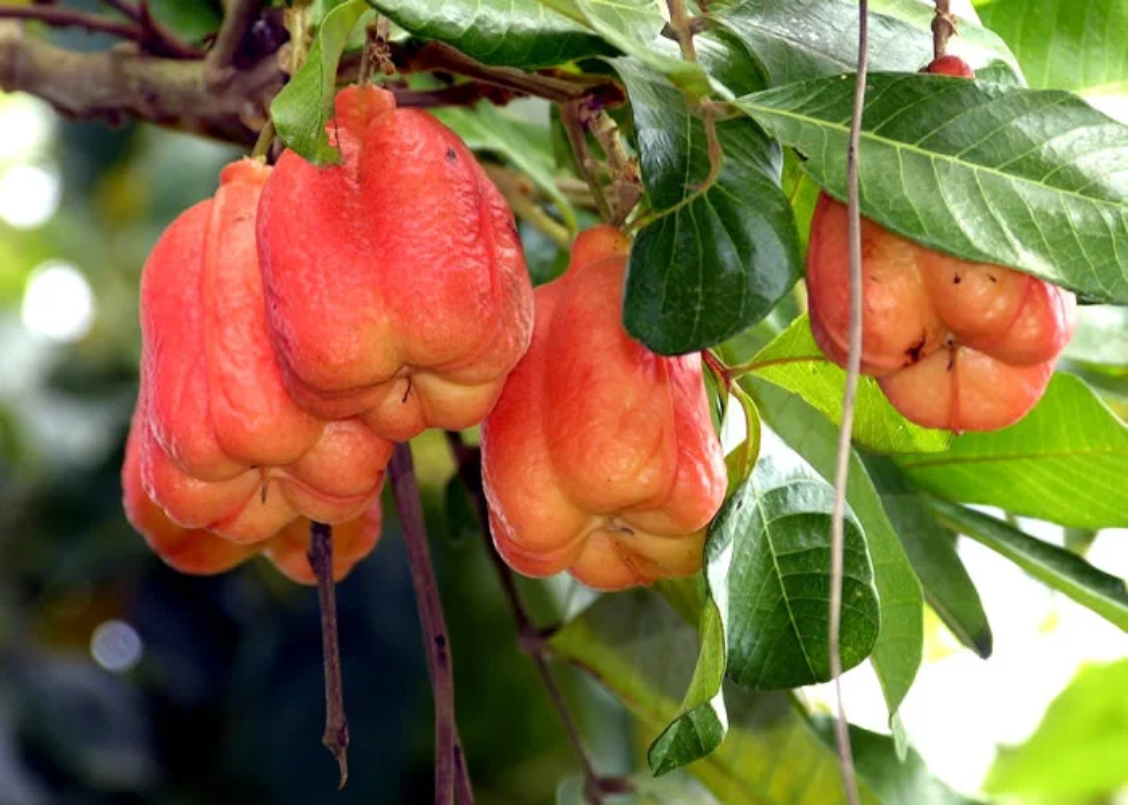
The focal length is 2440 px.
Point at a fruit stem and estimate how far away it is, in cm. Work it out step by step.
Pixel: (331, 646)
Edges: (318, 524), (340, 788)
Apparent span = √((340 - 318)² + (788 - 524)²) = 265 px
True span ≈ 6.6 cm
Depth = focal length · true span / apparent span = 2440 · 6.6 / 265 = 60.8 cm
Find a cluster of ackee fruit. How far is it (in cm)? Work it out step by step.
Pixel: (471, 343)
Edges: (142, 363), (1051, 363)
Apparent span = 1051 - 142 = 909 px
True span ≈ 20.9 cm
Depth = focal length · true span / apparent span = 2440 · 20.9 / 909 = 56.1 cm
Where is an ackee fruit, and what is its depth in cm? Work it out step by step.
Pixel: (601, 440)
Edges: (582, 234), (614, 588)
Apparent span = √((614 - 582)² + (588 - 234)²) = 355 px
True span ≈ 8.3 cm
Depth = focal length · true span / apparent span = 2440 · 8.3 / 355 = 57.0 cm
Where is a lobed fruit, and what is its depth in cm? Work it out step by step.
Pixel: (234, 388)
Edges: (182, 214), (276, 530)
Apparent span = √((276 - 182)² + (530 - 214)²) = 330 px
True span ≈ 7.8 cm
Depth = focal length · true span / apparent span = 2440 · 7.8 / 330 = 57.7 cm
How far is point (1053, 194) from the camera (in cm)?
53.7
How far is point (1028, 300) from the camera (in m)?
0.537
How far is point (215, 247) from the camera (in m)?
0.580
